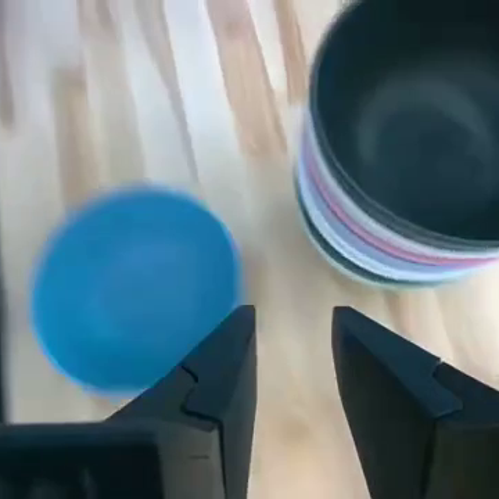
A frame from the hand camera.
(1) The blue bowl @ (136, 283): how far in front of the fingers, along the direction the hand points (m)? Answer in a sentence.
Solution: The along-axis distance from the fingertips to the blue bowl @ (136, 283) works out to 0.239 m.
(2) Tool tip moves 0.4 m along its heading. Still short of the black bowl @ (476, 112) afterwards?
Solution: No
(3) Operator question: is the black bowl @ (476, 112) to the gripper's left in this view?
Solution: No
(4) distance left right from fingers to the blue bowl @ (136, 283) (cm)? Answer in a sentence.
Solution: Lining my fingers up with the blue bowl @ (136, 283) takes a sideways move of 11.5 cm left.
